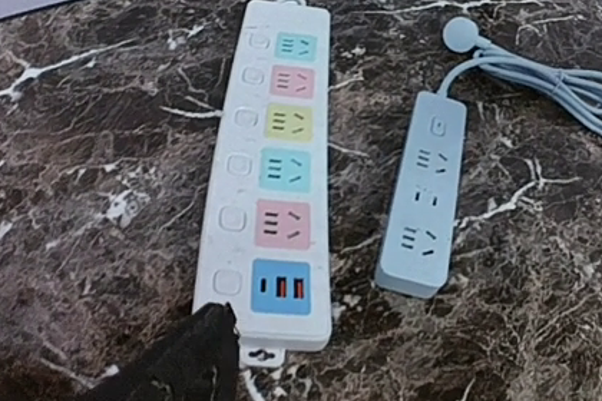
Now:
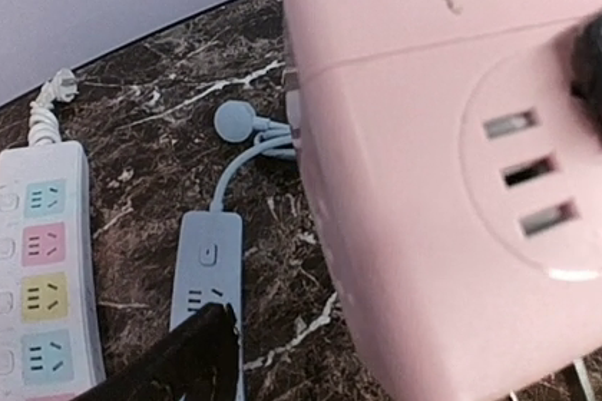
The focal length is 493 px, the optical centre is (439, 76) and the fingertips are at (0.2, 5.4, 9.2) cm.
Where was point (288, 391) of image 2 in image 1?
[474, 251]
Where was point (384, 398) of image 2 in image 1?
[544, 278]
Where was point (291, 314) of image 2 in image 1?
[486, 194]
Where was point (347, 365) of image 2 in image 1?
[522, 245]
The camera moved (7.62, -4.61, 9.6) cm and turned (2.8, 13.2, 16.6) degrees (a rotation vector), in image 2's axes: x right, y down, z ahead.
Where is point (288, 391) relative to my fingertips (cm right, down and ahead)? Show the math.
Same point in image 1: (474, 251)
Lens distortion: too large to triangulate
Estimated depth ≈ 24.6 cm
Right of the camera ≈ -9.1 cm
Down from the camera ≈ 19.0 cm
From the fingertips = (right, down, depth) − fingertips = (-9.1, 19.0, 24.6) − (0.2, 5.4, 9.2) = (-9.3, 13.6, 15.4) cm
Between the fingers? no
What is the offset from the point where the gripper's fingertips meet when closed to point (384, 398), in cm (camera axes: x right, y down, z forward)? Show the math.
Same point in image 1: (544, 278)
Lens distortion: too large to triangulate
Estimated depth ≈ 25.6 cm
Right of the camera ≈ -3.3 cm
Down from the camera ≈ 19.7 cm
From the fingertips = (right, down, depth) − fingertips = (-3.3, 19.7, 25.6) − (0.2, 5.4, 9.2) = (-3.5, 14.3, 16.4) cm
Between the fingers? no
